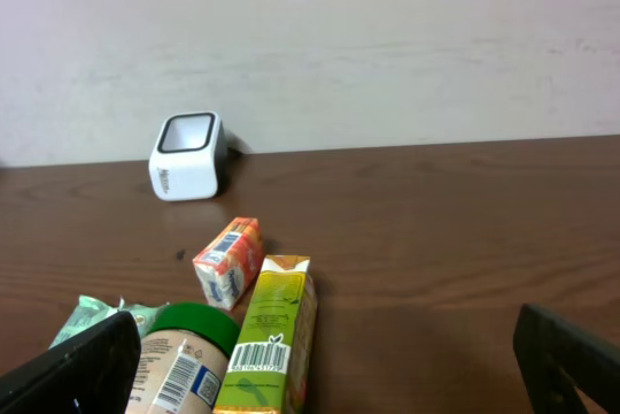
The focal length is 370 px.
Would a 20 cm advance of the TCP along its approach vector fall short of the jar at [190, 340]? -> Nope
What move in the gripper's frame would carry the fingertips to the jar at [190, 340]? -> You'd move 0.079 m to the left, 0.096 m down and 0.098 m forward.
